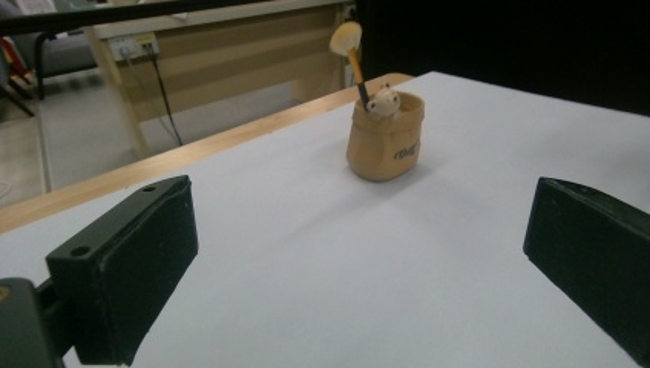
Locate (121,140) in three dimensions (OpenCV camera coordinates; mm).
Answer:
(-1282, -277, 2089)

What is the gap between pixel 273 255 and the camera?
0.294 m

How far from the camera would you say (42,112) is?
8.509 feet

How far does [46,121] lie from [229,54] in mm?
1802

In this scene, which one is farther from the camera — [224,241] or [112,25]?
[112,25]

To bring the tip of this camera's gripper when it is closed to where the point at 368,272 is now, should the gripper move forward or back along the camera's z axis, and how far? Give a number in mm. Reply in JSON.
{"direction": "forward", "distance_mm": 160}

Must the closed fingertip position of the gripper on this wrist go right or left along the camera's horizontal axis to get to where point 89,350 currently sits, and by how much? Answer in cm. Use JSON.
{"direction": "left", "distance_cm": 5.3}

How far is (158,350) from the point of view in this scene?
227 mm

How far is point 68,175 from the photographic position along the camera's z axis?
1.780 m

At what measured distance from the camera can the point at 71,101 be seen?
109.36 inches

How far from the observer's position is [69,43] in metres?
2.831

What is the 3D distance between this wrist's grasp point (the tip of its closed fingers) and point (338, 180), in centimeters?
27.1

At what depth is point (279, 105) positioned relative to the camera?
2463 millimetres

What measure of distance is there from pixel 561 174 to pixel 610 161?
71 millimetres

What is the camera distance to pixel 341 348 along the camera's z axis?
22.0 centimetres

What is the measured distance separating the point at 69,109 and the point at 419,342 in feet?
10.677

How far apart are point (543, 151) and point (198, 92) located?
1.507 meters

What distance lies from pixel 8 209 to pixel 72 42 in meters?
3.278

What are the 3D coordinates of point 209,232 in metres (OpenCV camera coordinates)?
(-0.112, 0.047, 0.323)

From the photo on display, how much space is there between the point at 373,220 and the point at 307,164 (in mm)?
127

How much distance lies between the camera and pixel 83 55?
2.864 m

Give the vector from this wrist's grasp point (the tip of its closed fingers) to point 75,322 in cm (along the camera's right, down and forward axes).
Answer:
(-5.4, 2.3, -5.3)

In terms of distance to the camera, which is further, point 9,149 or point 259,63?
point 9,149

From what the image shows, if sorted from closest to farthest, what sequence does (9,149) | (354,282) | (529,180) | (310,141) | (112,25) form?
(354,282) → (529,180) → (310,141) → (112,25) → (9,149)

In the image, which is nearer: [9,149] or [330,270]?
[330,270]

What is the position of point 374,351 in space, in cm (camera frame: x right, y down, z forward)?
(3.3, 11.0, 21.7)

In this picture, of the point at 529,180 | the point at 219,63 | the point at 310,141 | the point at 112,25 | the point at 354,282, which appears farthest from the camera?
the point at 219,63
